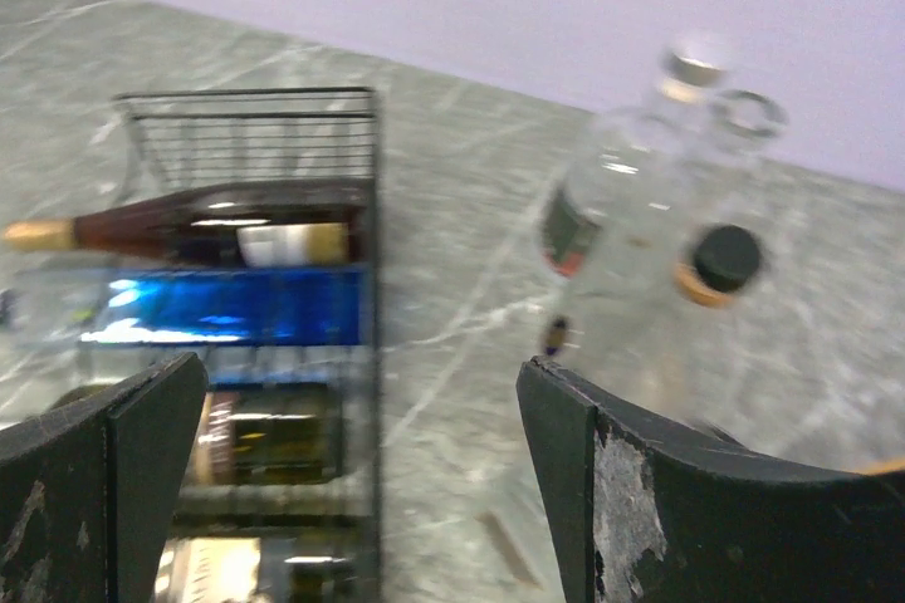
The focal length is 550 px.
**In a horizontally flipped copy of this image, which side of the dark bottle at pixel (270, 426) would the gold foil cap at pixel (37, 235) be on, right or left?**
Right

**Should the photographer's focus distance for the gold foil cap at pixel (37, 235) be set nearer or farther compared with that for the black cap at pixel (725, 258)?**
Farther

**One person says the gold foil cap at pixel (37, 235) is left of the dark bottle at pixel (270, 426) in the camera view; another says right. Which word did the correct person use: left or right?**
Left

**If a marble started at the black cap at pixel (725, 258) and rolled straight toward the left edge of the photo, would it cross the photo's centre line?**
Yes

**Were the two exactly the same model, which would appear bigger in this gripper's view, the black cap at pixel (725, 258) or the dark bottle at pixel (270, 426)?**
The black cap

